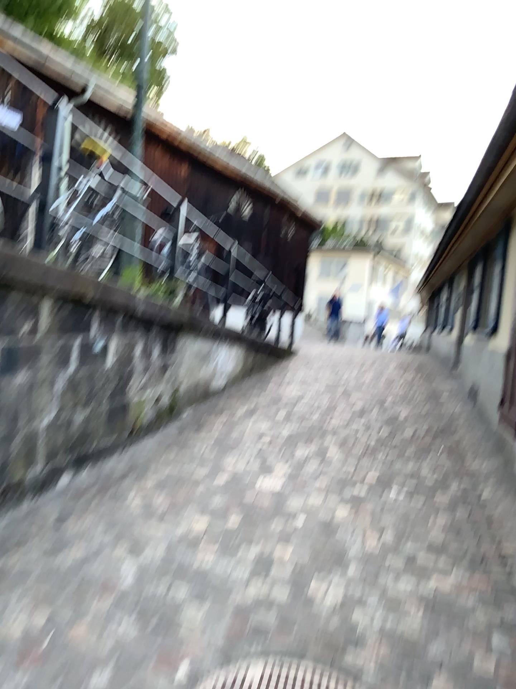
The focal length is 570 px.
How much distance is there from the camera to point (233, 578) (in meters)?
2.59

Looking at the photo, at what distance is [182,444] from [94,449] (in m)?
0.73

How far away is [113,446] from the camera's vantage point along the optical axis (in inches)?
165

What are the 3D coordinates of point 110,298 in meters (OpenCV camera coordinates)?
(-1.00, -0.26, 3.90)

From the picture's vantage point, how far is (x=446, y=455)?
475 centimetres

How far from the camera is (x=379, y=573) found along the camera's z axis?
9.06 feet

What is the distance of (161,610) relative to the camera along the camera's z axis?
230 cm

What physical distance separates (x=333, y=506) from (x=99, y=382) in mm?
1750

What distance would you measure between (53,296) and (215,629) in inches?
79.1

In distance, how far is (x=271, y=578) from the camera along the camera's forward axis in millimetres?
2615

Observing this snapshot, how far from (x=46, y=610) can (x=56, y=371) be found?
1.48m

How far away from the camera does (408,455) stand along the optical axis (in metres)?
4.64

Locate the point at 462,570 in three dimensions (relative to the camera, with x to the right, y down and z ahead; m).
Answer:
(1.04, 1.18, 2.89)

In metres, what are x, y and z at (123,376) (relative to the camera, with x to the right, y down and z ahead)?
(-0.99, 0.30, 4.26)

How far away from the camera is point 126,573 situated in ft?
8.34

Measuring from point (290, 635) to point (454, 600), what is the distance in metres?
0.86

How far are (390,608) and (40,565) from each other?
1.55 metres

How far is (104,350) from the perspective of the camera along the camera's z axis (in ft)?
12.9
